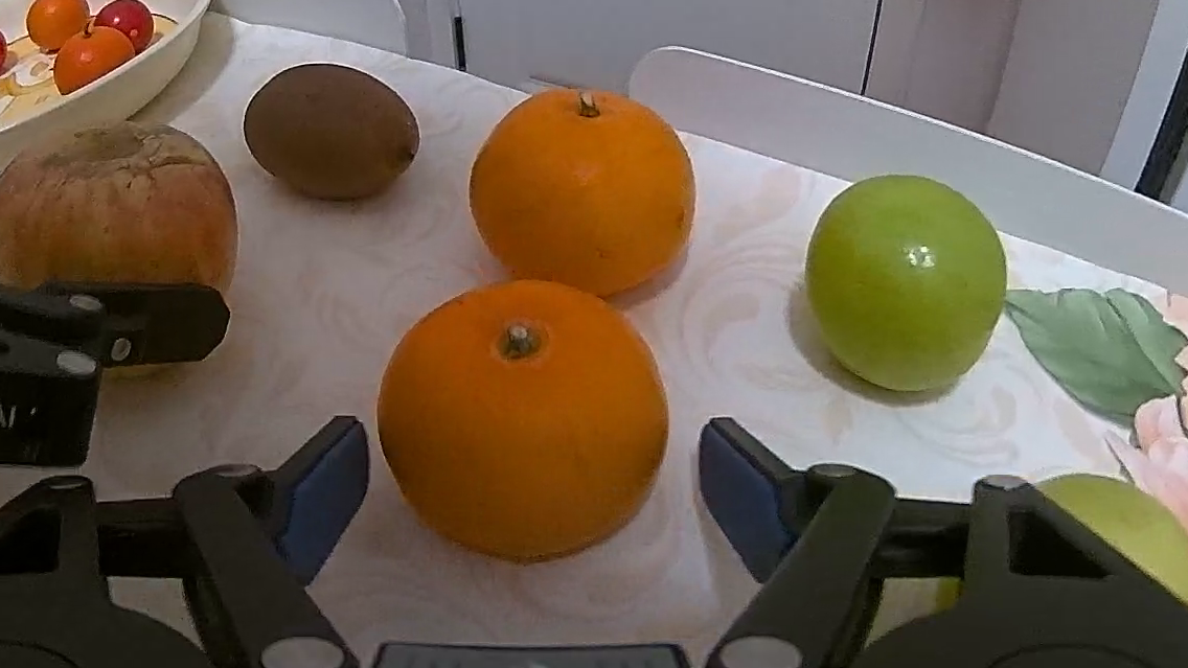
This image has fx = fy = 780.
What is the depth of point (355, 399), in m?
0.187
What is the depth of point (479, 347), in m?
0.142
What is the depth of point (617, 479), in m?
0.137
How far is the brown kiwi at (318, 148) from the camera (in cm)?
25.6
